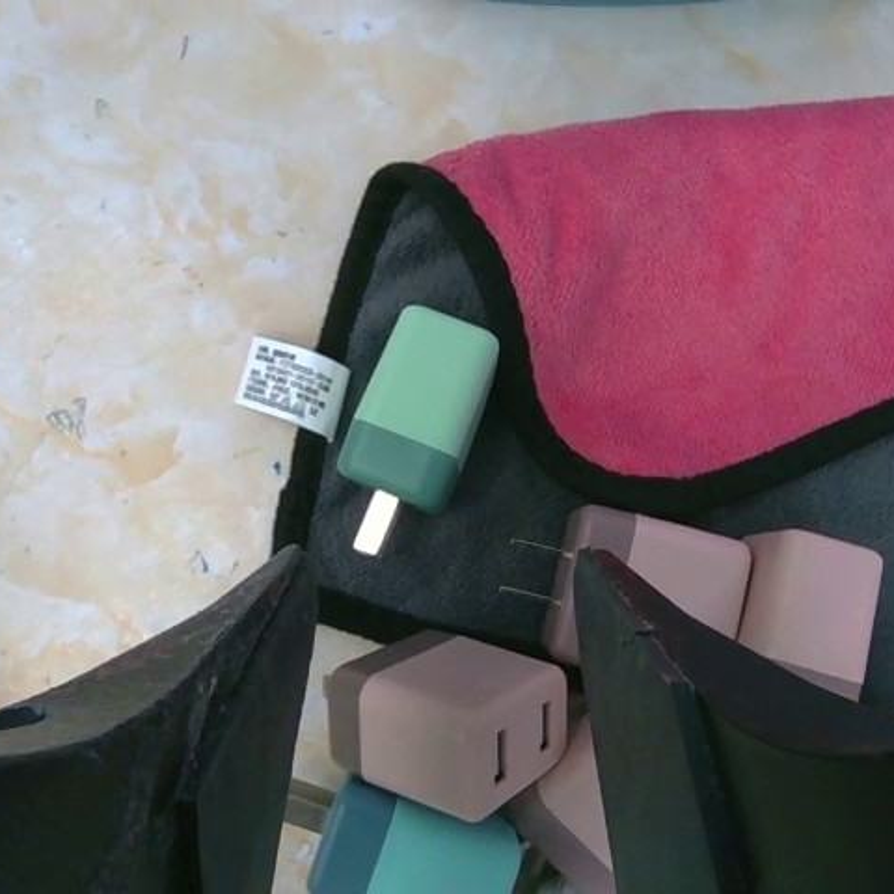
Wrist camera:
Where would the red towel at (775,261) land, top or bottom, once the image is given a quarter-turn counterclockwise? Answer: top
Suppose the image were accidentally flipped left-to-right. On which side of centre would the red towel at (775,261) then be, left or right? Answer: left
